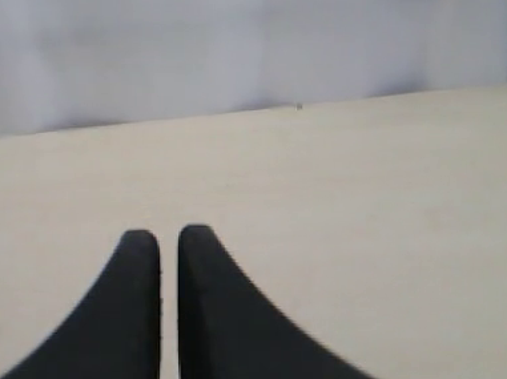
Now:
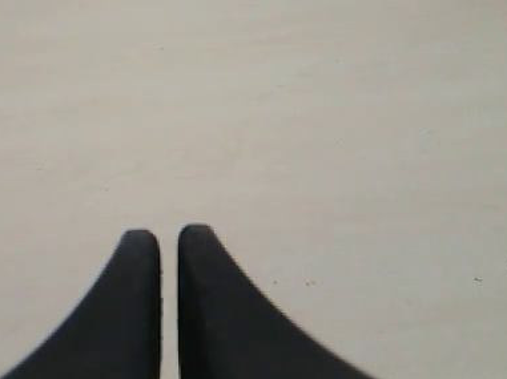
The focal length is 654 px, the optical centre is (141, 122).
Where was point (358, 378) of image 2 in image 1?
on the gripper
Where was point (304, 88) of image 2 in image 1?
[370, 229]
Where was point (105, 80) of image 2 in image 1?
[172, 215]
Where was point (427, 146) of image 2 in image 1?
[503, 295]
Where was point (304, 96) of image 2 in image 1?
[371, 237]
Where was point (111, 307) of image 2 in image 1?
on the gripper
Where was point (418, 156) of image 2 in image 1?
[494, 305]
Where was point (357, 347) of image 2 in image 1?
out of view
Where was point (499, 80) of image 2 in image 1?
out of view
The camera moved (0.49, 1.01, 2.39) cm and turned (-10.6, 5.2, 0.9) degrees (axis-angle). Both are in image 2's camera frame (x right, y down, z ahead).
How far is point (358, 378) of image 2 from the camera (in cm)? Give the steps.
Match in image 1: it moves with the camera, so can't triangulate
Estimated depth ≈ 6.7 cm
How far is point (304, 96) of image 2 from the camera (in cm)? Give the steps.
Match in image 1: (371, 237)
Lens distortion: small
Corrected for the turn = (371, 237) rotated by (10.6, -5.2, -0.9) degrees = (304, 110)
Parallax in y = 110 - 96 = 14 px
Pixels from centre = 110 - 122 = -12 px
Depth = (focal length * move down - pixels from centre * move ahead) / parallax = (654 * 1.01 - (-12) * 2.39) / 14 = (660.54 - (-28.68)) / 14 = 689.22 / 14 = 49.2 cm
